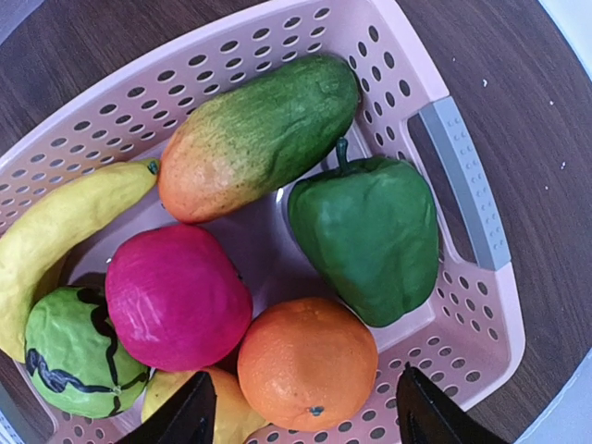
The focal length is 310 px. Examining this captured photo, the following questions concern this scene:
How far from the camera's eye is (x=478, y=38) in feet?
0.666

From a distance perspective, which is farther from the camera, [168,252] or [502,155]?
[502,155]

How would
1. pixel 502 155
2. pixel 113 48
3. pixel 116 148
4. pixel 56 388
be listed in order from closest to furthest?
pixel 56 388 → pixel 116 148 → pixel 113 48 → pixel 502 155

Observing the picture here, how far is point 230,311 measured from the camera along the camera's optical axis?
0.134 meters

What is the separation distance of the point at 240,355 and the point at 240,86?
0.134 m

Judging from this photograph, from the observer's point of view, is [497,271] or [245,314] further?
[245,314]

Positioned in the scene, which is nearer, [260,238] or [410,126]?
[410,126]

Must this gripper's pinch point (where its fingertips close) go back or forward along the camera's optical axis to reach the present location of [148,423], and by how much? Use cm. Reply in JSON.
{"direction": "back", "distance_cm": 3.2}

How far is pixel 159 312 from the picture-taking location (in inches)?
4.66

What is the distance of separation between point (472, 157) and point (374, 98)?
0.206ft

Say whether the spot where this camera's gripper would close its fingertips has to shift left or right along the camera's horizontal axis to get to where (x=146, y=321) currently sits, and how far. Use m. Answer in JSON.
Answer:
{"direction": "left", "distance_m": 0.067}

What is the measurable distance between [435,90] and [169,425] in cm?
14.5

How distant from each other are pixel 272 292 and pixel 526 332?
232 millimetres

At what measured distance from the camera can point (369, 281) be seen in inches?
5.31

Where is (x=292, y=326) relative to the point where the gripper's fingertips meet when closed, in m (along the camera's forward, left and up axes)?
(0.051, 0.005, 0.004)

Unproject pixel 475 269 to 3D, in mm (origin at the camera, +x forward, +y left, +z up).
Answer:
(135, -85, -24)

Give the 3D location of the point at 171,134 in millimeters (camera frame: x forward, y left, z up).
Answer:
(168, 75, 50)

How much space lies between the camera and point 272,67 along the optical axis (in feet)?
0.482

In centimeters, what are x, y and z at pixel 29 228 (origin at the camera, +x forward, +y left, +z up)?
(11.2, 13.1, -0.4)

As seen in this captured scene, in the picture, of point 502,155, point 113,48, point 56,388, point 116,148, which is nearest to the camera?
point 56,388

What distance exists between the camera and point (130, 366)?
0.437ft

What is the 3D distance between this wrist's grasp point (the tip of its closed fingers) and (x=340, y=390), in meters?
0.050

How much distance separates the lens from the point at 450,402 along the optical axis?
6.5cm

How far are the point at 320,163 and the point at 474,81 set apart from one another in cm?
15.2

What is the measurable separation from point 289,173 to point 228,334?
8.1 cm

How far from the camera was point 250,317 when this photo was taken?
14.8 cm

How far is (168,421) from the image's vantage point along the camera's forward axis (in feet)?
0.203
